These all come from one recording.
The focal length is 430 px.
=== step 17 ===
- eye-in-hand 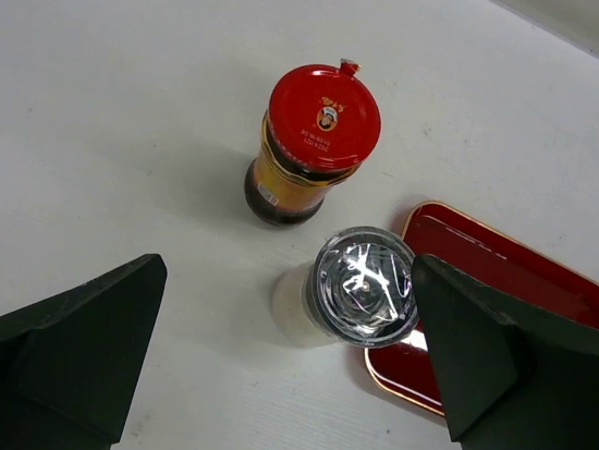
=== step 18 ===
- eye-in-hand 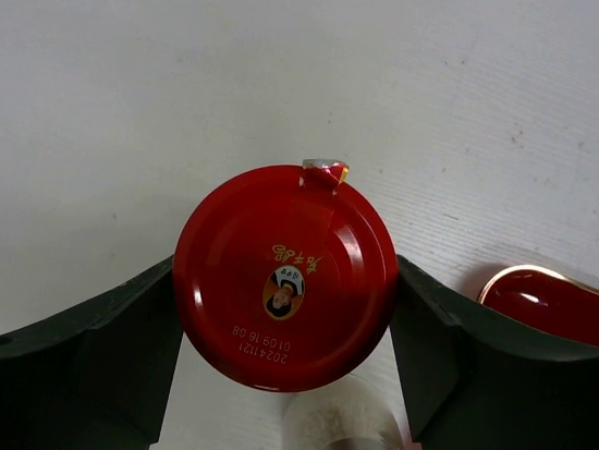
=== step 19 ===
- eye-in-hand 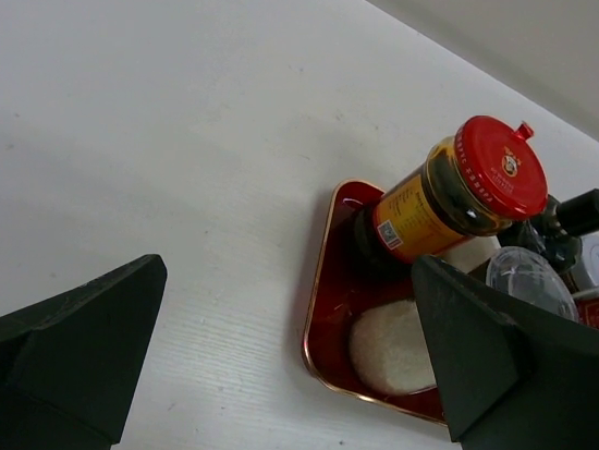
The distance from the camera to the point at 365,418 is 0.287 metres.
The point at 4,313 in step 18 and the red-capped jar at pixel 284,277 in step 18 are 0.220 metres apart.
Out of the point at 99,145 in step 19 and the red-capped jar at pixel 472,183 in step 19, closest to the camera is the red-capped jar at pixel 472,183 in step 19.
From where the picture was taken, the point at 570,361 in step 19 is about 0.063 metres away.
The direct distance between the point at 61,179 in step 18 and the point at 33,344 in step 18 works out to 0.217 metres.
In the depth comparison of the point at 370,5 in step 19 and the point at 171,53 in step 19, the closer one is the point at 171,53 in step 19.
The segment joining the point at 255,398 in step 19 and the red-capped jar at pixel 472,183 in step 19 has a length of 0.179 metres.
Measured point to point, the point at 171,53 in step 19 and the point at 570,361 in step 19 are 0.354 metres apart.
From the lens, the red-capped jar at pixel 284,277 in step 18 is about 0.120 metres away.
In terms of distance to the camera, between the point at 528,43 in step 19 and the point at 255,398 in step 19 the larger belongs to the point at 528,43 in step 19.
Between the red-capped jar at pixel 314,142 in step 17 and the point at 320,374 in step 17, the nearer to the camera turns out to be the red-capped jar at pixel 314,142 in step 17.
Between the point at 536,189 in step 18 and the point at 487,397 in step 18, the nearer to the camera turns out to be the point at 487,397 in step 18.
